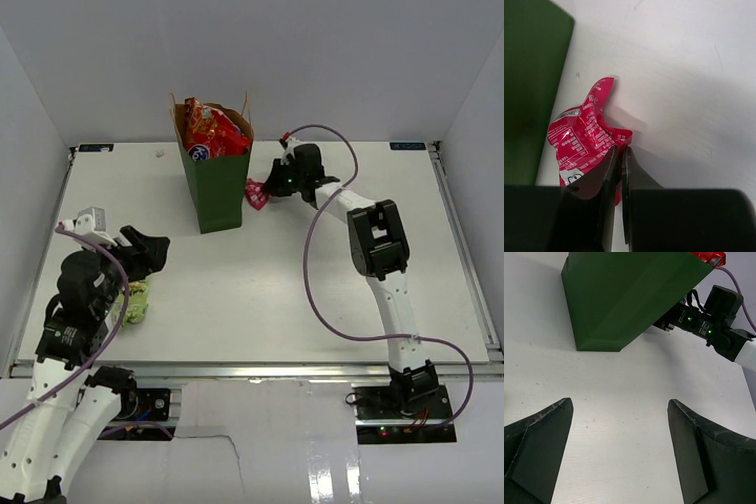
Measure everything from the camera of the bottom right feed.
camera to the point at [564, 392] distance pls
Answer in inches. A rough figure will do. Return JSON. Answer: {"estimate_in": 15}
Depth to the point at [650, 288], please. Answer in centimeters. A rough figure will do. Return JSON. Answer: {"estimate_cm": 31}
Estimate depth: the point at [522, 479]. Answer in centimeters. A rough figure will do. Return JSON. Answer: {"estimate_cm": 8}
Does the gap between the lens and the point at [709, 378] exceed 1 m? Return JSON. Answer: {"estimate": false}
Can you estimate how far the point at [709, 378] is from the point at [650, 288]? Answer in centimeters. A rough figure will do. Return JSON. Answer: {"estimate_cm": 45}
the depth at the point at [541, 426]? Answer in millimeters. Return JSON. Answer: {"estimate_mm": 98}
